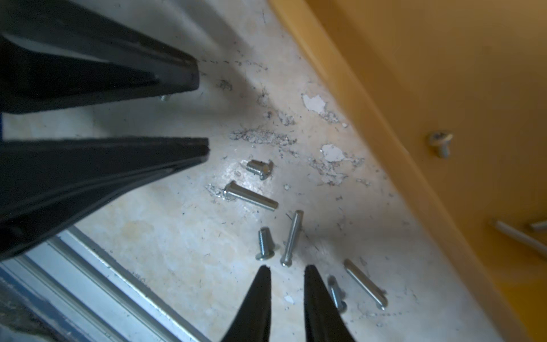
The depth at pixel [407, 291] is 11.9 cm.
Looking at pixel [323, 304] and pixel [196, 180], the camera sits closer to pixel [323, 304].
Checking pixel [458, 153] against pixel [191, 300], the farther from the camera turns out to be pixel [191, 300].
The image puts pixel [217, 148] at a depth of 11.6 cm.
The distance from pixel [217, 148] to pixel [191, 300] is 10.3 cm.
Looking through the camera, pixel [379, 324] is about 12.5 cm away.
